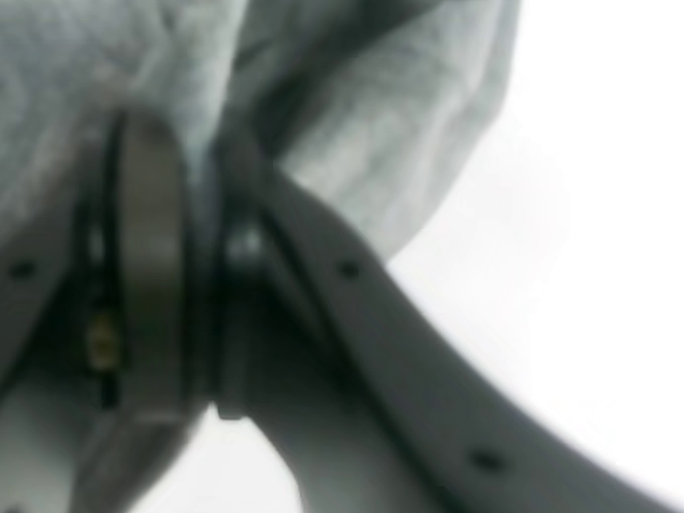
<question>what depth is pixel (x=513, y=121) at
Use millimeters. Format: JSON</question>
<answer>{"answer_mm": 248}</answer>
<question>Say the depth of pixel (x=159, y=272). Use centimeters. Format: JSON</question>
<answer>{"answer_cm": 9.0}</answer>
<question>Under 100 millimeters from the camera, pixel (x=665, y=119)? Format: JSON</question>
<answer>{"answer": false}</answer>
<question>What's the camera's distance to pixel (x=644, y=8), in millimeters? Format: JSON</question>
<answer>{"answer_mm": 262}</answer>
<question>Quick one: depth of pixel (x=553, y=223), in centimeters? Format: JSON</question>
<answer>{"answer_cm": 24.4}</answer>
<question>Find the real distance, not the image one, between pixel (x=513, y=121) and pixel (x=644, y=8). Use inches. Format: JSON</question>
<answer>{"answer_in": 2.4}</answer>
